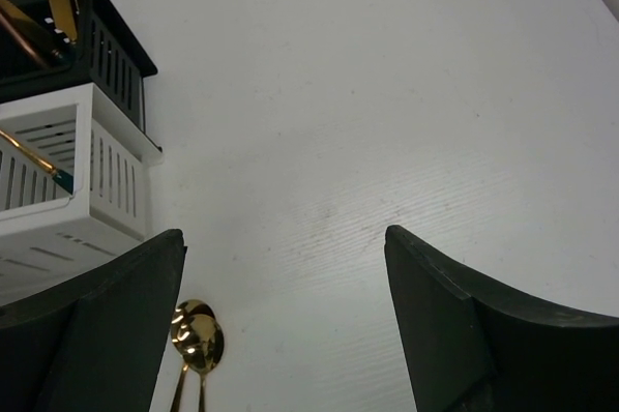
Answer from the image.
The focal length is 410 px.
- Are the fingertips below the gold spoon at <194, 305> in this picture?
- no
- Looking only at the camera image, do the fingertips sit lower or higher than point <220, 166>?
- lower
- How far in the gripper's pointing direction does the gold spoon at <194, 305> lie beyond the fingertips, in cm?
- approx. 6.5 cm
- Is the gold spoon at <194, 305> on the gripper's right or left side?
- left
